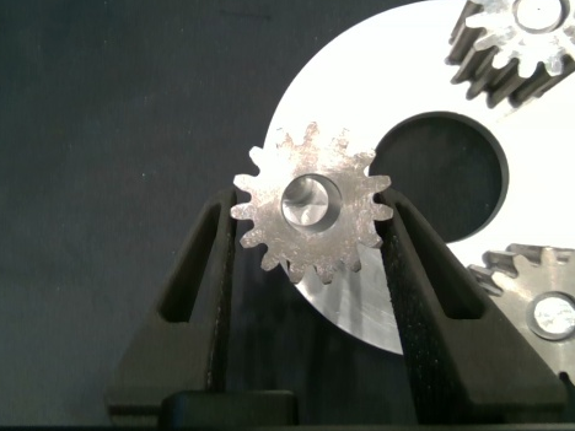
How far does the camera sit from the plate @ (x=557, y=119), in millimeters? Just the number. 148
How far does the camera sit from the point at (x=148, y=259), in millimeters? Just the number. 181
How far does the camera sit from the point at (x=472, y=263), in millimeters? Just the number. 149
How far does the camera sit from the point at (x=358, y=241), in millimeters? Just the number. 101
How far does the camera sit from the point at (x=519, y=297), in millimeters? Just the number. 122
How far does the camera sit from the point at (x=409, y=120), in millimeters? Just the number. 160
